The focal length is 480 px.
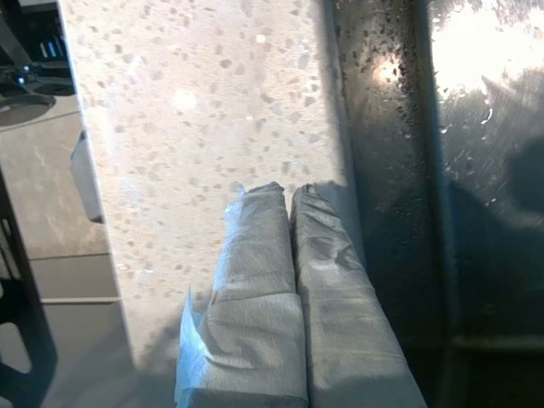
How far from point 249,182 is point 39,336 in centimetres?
20.9

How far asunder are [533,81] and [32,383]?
1.240 ft

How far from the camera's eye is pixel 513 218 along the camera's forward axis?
0.343 meters

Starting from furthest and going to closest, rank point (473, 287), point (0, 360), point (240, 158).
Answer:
point (473, 287) > point (0, 360) > point (240, 158)

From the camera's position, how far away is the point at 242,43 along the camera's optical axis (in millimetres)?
158

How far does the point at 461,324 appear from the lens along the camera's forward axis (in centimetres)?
36.0

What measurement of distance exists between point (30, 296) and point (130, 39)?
7.71 inches

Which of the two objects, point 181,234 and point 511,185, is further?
point 511,185

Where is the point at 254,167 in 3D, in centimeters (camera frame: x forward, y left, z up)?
(16.5, 0.7, 1.2)

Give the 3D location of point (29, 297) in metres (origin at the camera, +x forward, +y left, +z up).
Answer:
(0.289, 0.153, -0.059)

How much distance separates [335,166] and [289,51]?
0.127 ft

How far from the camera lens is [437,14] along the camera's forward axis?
0.339 metres

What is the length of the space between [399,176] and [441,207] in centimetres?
4.0

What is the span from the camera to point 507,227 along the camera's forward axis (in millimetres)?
345

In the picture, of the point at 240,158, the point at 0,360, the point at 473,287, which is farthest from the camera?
the point at 473,287

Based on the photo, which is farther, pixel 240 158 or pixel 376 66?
pixel 376 66

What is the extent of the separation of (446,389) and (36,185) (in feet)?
3.758

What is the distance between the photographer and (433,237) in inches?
14.02

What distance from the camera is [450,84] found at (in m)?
0.344

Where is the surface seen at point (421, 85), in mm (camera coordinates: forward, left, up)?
(347, -103, 82)

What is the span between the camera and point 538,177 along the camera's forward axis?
33.6cm

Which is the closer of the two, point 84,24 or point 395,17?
point 84,24

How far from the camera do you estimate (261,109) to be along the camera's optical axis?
0.160 meters
